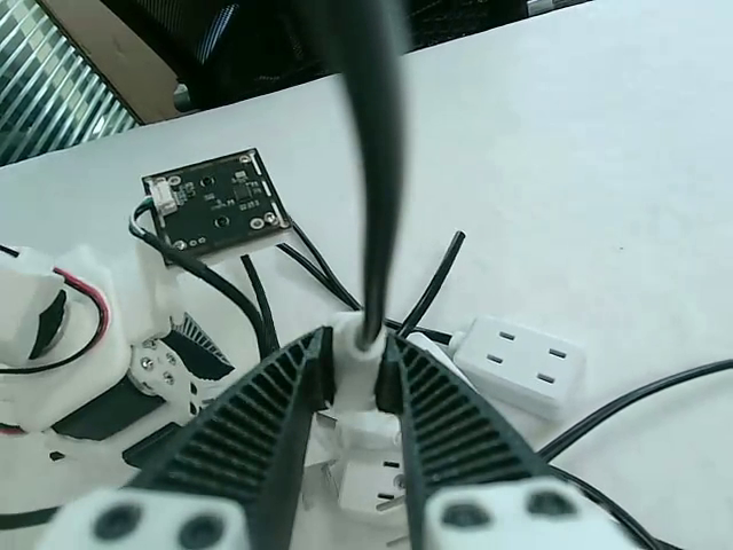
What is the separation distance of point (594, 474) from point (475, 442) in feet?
0.437

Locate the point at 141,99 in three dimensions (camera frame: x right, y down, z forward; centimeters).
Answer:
(-48.6, -36.1, 106.3)

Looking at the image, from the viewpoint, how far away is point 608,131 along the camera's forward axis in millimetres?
295

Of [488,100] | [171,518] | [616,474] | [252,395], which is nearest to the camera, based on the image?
[171,518]

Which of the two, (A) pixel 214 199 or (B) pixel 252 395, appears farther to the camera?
(A) pixel 214 199

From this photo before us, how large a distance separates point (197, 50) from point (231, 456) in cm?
68.8

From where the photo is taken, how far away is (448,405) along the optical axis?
0.101m

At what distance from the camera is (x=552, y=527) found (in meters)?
0.070

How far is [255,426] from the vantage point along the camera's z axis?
0.094 m

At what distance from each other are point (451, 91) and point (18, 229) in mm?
357

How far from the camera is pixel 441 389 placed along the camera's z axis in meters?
0.106

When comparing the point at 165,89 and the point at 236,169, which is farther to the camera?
the point at 165,89

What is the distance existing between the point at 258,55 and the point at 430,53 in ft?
1.212

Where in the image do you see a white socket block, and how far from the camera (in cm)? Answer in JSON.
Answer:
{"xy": [521, 361], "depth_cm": 21.1}

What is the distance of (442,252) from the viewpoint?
0.279m

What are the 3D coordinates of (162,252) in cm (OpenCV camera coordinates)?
(-6.3, -0.7, 15.1)

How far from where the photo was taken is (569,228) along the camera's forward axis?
0.868 ft

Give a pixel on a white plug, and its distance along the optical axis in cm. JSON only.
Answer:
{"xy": [357, 379], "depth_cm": 12.8}

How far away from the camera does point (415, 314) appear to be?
256mm
